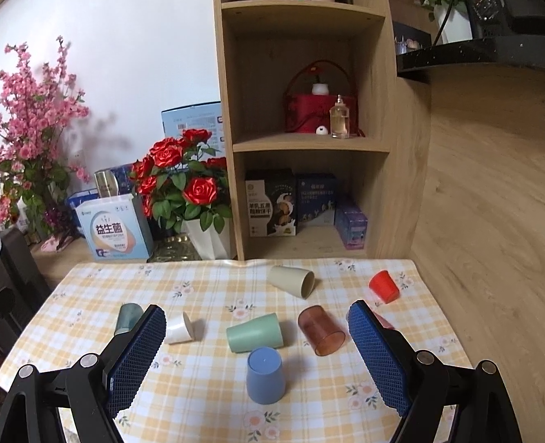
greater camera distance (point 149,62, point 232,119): point 149,62
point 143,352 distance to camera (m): 0.081
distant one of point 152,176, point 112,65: point 112,65
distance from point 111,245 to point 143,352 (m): 0.906
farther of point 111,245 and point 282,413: point 111,245
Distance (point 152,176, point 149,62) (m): 0.595
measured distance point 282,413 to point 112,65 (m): 1.281
